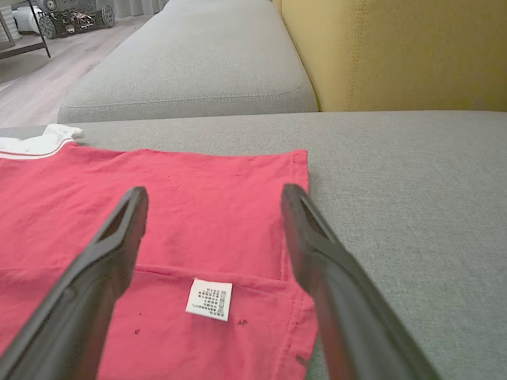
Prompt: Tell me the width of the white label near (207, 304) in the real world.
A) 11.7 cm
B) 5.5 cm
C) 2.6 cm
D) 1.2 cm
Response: C) 2.6 cm

